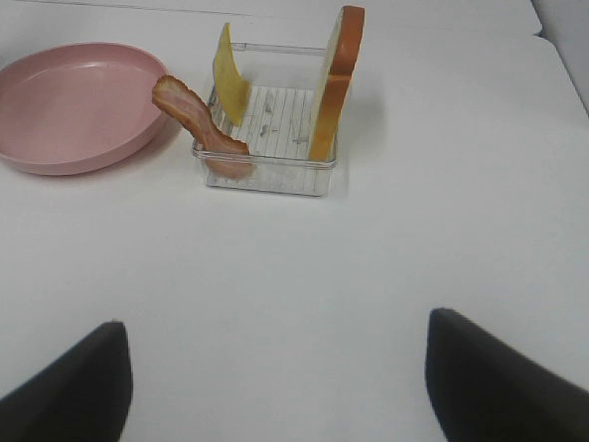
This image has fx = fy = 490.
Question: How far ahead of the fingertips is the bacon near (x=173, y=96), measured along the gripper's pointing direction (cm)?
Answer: 35.7 cm

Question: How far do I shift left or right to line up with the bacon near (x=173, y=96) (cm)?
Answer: left: 8.0 cm

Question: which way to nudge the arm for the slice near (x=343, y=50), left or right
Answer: right

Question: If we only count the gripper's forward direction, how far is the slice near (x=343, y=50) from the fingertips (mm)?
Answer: 347 mm

